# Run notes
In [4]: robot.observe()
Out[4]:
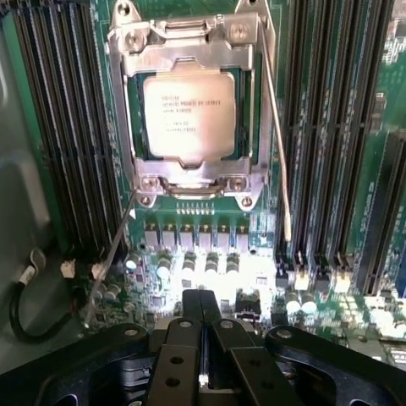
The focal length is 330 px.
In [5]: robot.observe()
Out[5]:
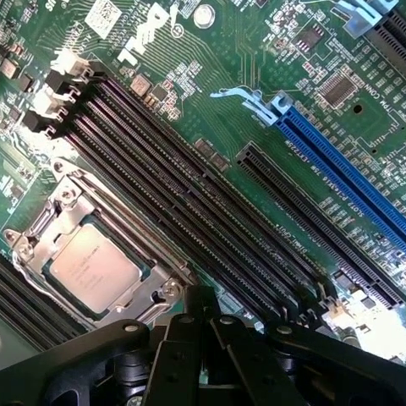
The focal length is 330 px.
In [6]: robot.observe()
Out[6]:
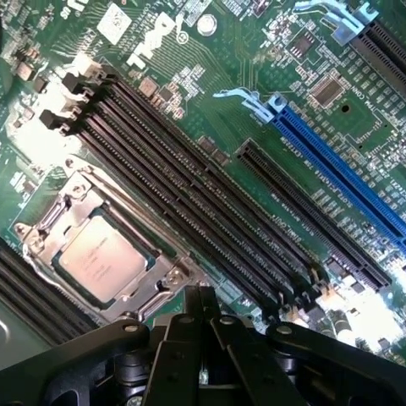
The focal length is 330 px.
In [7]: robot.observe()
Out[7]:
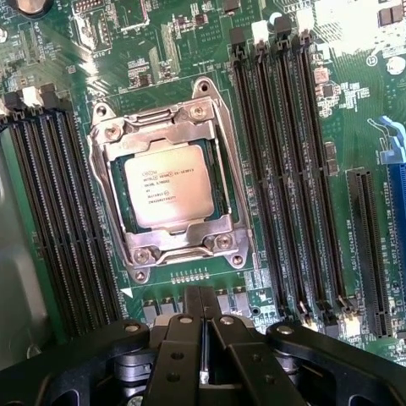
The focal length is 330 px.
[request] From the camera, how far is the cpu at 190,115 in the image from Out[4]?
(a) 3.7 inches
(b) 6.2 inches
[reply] (b) 6.2 inches
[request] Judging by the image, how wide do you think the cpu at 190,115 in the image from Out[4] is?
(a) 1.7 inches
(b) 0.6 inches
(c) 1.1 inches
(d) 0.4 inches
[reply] (a) 1.7 inches
